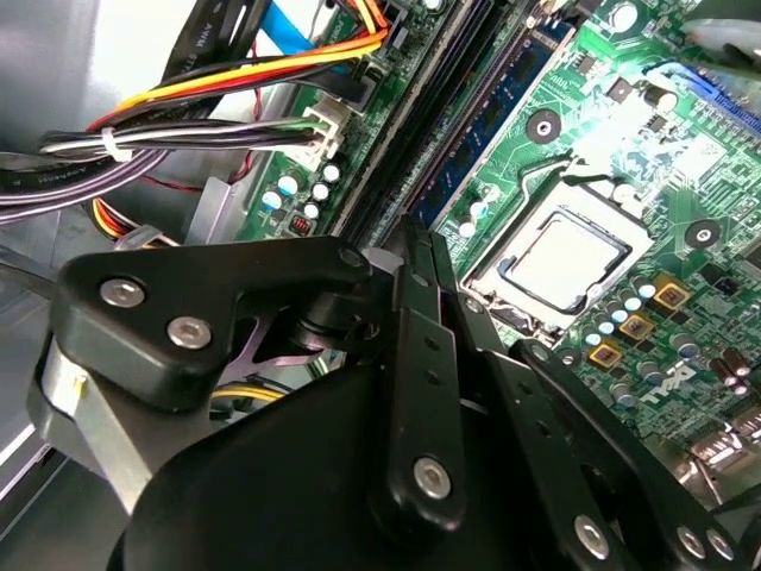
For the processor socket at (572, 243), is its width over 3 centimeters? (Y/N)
Y

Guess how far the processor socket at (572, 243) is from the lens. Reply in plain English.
The z-distance from the camera to the processor socket at (572, 243) is 18.0 centimeters.

